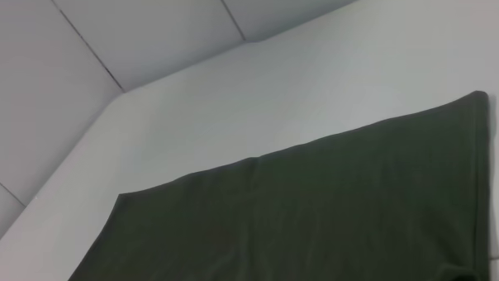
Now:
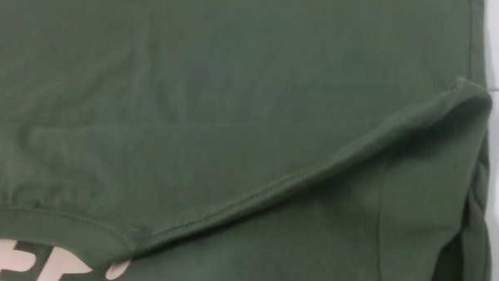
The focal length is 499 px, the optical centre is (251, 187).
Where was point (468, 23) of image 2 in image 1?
[476, 204]
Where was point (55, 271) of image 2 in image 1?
out of view
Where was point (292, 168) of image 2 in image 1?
out of view
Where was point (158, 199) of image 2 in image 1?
out of view
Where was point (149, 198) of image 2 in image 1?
out of view
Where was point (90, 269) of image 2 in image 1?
out of view
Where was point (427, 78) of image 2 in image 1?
[444, 254]
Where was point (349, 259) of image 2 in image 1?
out of view
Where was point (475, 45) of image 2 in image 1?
[481, 222]
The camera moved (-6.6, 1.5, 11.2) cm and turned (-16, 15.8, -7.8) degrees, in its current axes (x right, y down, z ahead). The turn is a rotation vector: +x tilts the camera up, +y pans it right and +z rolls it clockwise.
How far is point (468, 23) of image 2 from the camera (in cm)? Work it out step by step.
Match in image 1: (476, 204)
Lens distortion: small
Without the rotation = (476, 204) rotated by (16, -15.8, 7.8) degrees = (333, 86)
Shift in x = 333 - 468 = -135 px
Pixels from centre = 333 - 251 = 82 px
Depth = (focal length * move right - pixels from centre * move ahead) / shift = (499 * (-6.6) - 82 * 11.2) / (-135) = (-3293.4 - 918.4) / (-135) = -4211.8 / (-135) = 31.2 cm
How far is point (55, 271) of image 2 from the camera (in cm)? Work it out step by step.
Match in image 1: out of view, so can't triangulate
Depth ~ 27.1 cm
